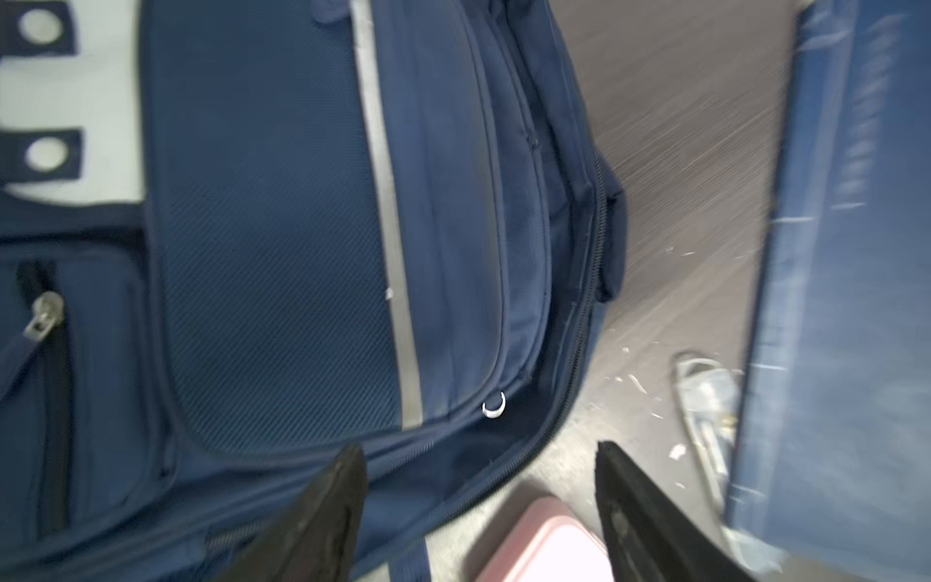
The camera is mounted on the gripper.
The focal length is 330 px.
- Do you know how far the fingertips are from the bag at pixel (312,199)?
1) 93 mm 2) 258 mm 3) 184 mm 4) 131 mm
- 4)
